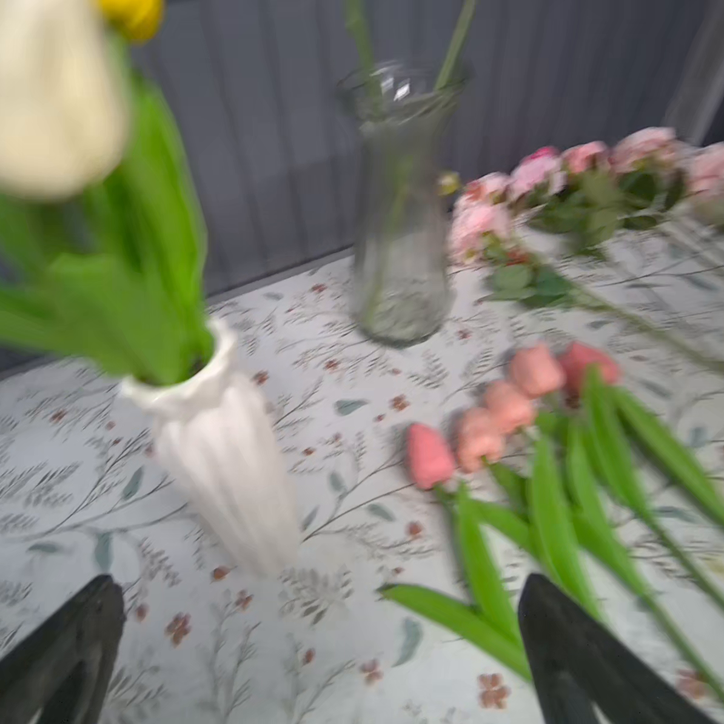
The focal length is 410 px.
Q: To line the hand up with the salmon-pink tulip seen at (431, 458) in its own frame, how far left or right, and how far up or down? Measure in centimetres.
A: 8.5 cm to the right and 10.6 cm down
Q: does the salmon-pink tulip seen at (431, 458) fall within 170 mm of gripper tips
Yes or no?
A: no
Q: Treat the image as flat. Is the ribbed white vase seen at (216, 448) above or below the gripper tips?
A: above
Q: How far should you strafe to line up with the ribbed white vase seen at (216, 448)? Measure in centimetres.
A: 4.6 cm to the left
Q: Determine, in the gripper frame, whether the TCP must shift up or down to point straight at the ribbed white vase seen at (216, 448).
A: down
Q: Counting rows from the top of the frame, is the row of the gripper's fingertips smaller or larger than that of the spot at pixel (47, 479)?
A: larger
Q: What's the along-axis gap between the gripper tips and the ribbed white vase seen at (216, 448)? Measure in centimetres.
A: approximately 8.9 cm
